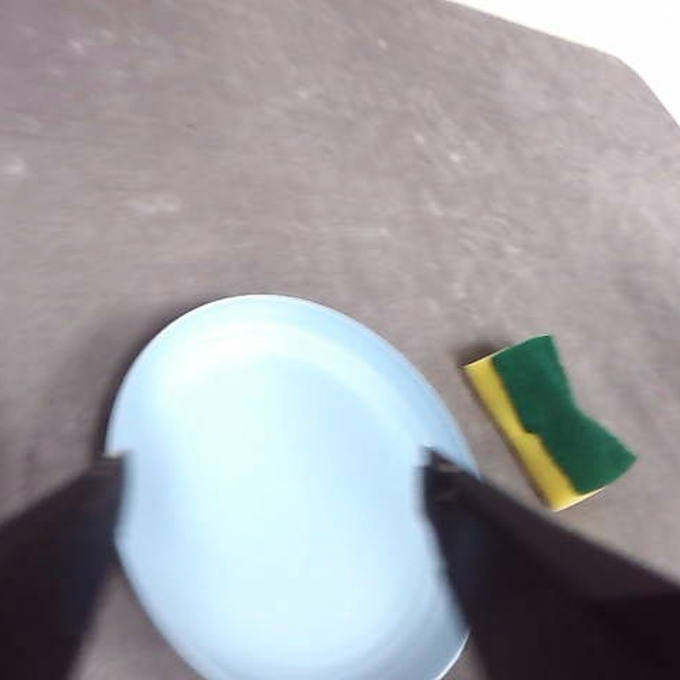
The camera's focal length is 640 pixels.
How far must I push the gripper forward so the fingertips line up with the plate @ <288, 480>? Give it in centimetres. Leave out the unit.
=> 16.3
Is the gripper's aim off the plate @ <288, 480> by no more than 5cm? Return a boolean.
=> False
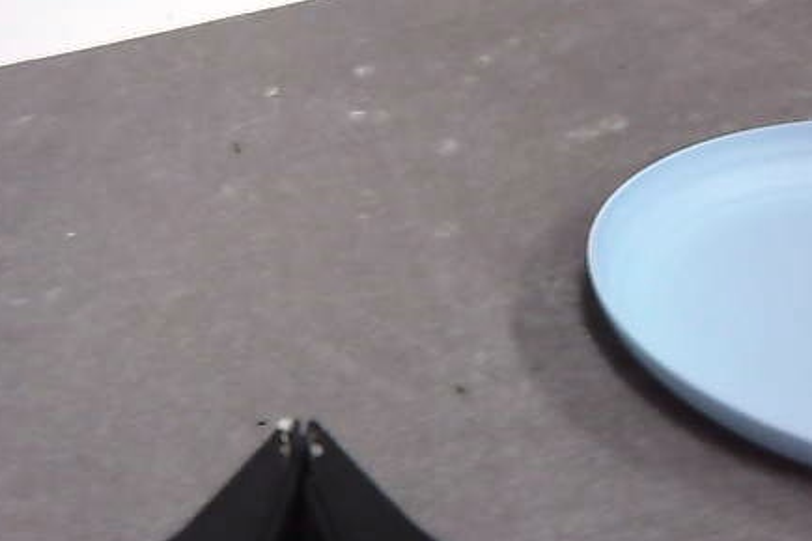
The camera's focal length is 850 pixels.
How far must I push the gripper forward so the fingertips line up with the plate @ <753, 278>? Give it in centimetres. Leave out the unit.
=> 18.6
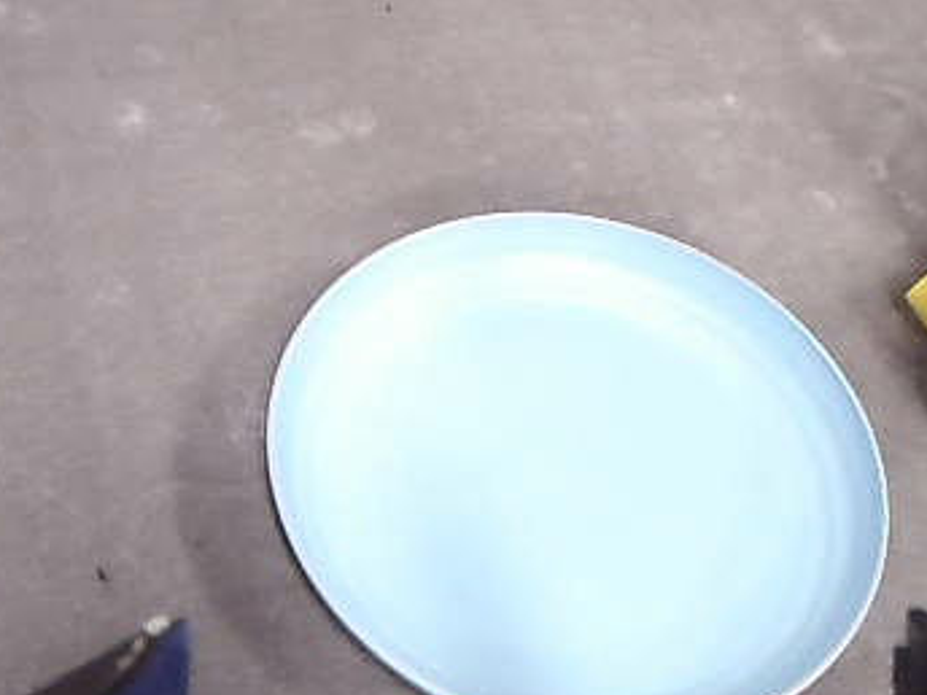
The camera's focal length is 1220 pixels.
How far must I push the gripper forward so the fingertips line up with the plate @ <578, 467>? Give it in centimetres. Leave out the unit.
=> 26.3
